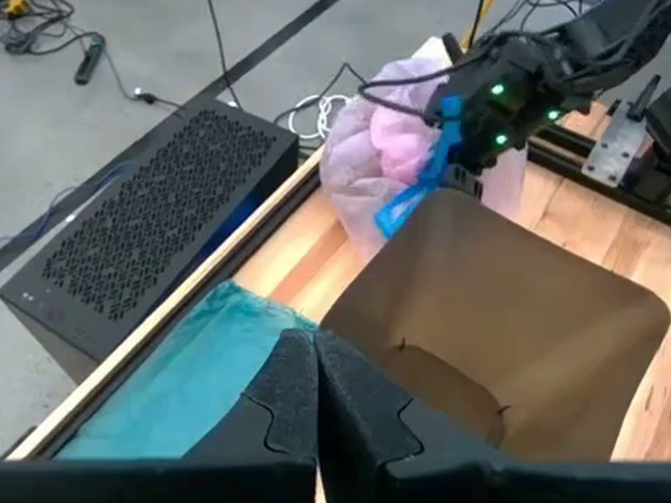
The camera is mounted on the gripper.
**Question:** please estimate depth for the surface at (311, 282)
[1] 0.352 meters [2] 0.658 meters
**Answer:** 2

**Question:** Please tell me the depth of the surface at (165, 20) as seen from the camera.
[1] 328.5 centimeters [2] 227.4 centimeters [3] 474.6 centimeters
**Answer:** 2

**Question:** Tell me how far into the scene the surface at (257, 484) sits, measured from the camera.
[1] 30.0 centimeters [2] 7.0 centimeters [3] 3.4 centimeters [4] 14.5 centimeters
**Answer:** 3

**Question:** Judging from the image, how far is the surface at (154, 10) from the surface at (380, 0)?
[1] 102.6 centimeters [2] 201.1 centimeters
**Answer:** 1

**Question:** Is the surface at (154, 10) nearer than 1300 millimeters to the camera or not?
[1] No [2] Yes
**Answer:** 1

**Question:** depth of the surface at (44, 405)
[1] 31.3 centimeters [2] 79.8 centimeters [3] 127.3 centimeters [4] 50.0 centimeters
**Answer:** 3

